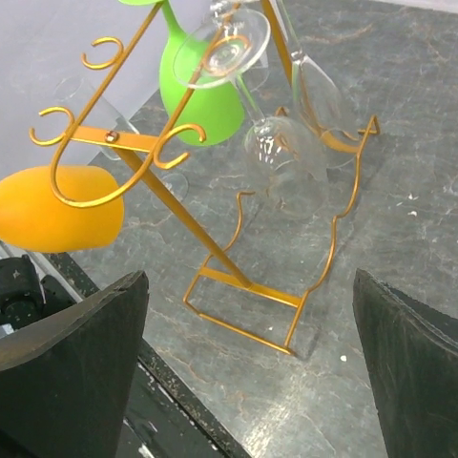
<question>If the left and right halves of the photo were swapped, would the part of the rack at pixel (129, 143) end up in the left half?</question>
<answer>No.</answer>
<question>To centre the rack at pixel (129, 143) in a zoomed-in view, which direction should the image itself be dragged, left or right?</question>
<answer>Right.</answer>
